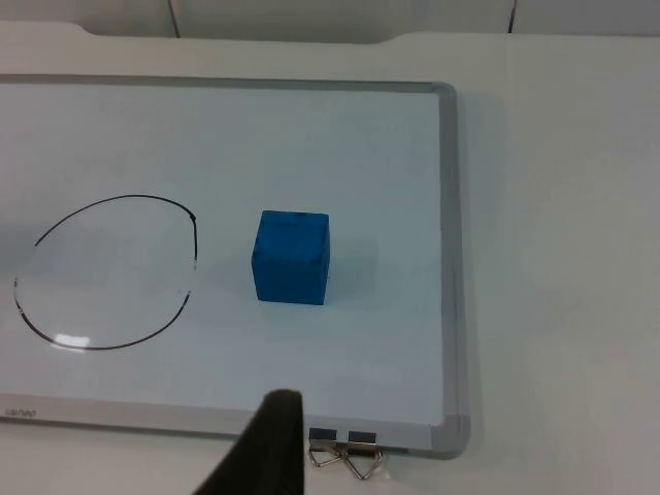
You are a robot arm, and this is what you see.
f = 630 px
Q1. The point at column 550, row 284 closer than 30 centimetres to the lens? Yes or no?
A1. No

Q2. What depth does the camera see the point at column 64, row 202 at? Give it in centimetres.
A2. 55.7 centimetres

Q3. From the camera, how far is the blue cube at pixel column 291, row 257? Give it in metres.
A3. 0.436 metres

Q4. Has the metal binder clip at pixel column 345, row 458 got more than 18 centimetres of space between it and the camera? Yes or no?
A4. Yes

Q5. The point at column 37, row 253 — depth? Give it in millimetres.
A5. 519 millimetres

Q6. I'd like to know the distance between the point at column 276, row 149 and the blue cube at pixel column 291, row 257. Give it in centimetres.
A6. 18.7 centimetres

